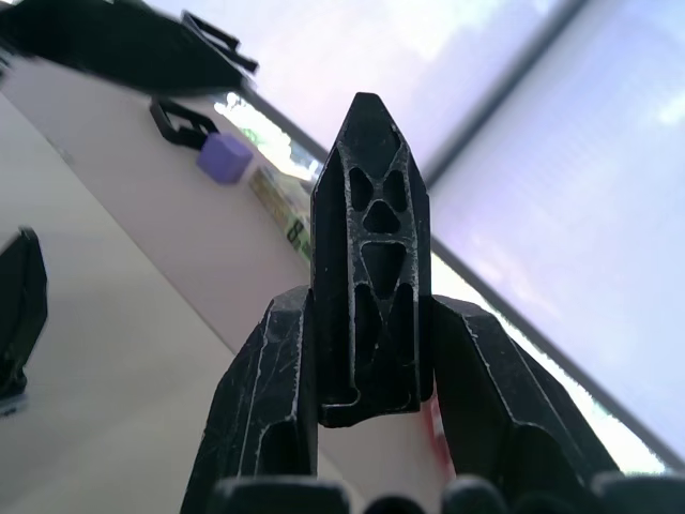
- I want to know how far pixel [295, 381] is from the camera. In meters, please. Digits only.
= 0.063
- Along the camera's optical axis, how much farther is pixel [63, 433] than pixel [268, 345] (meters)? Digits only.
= 0.145
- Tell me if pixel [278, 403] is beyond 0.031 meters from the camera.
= yes
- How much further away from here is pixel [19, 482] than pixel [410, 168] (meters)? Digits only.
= 0.095
